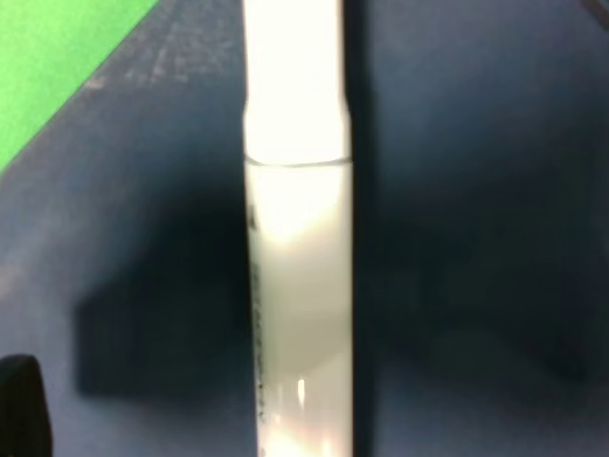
* **pixel (326, 214) observed depth:** 11.3cm
* **pixel (151, 75) distance to camera:** 12.8cm
* **pixel (37, 95) depth (from camera):** 13.4cm
